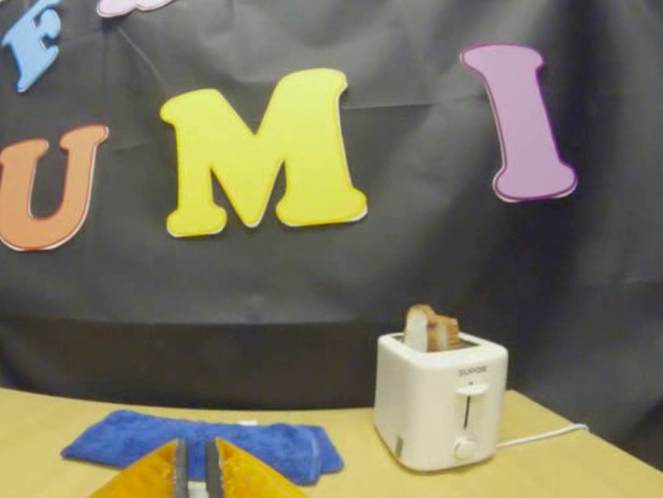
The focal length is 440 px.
For this photo, is pixel column 64, row 36 or pixel column 439, row 458 closer to the camera?
pixel column 439, row 458
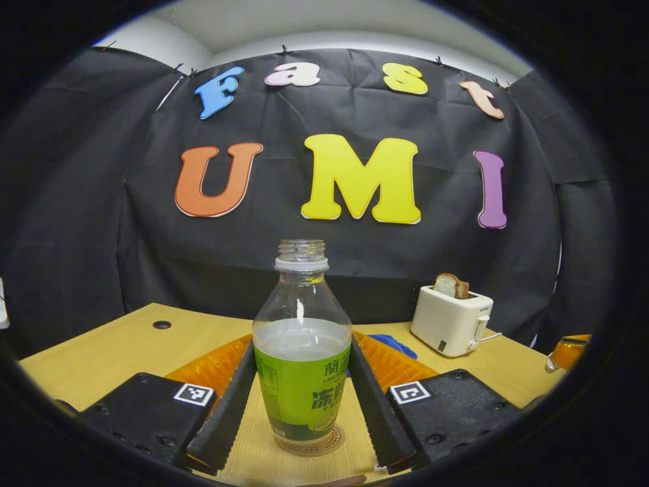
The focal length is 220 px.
For this photo, is pixel column 410, row 105 or pixel column 353, row 367 closer to the camera?
pixel column 353, row 367
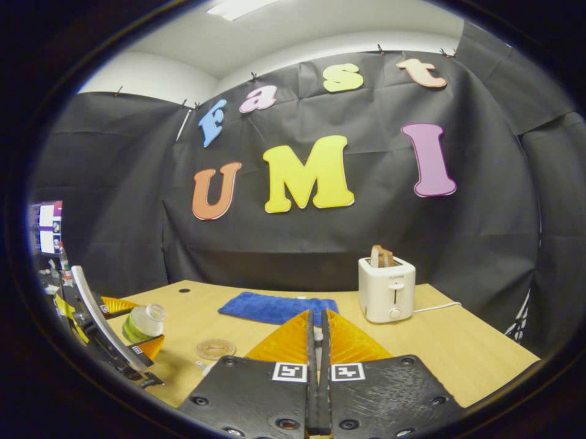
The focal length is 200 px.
For this photo, is pixel column 460, row 259 or pixel column 177, row 292 closer to the camera?
pixel column 460, row 259
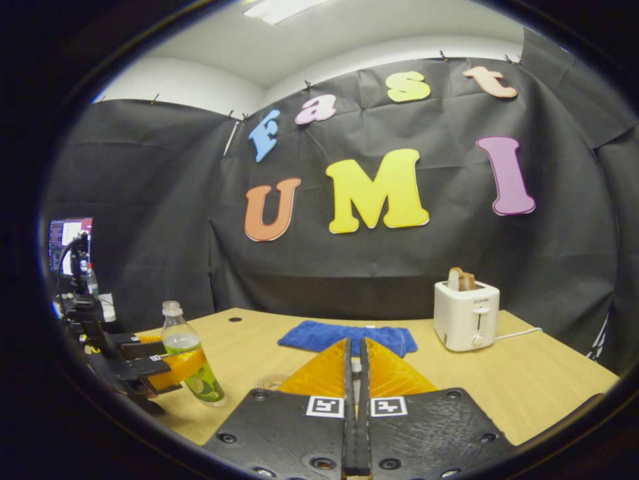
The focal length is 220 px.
For this photo, is pixel column 403, row 321 or pixel column 202, row 200 closer to the camera?
pixel column 403, row 321
